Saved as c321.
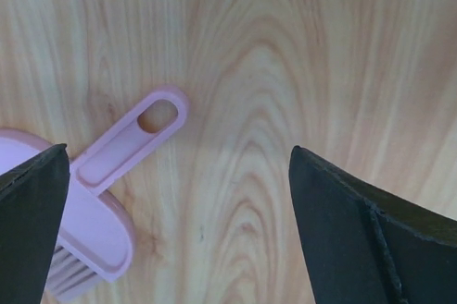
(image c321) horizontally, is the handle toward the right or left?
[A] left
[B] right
A
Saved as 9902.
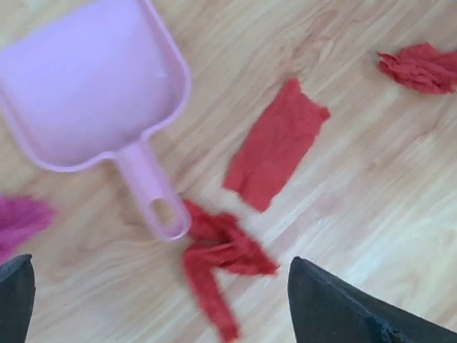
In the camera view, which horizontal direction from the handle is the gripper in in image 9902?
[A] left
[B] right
B
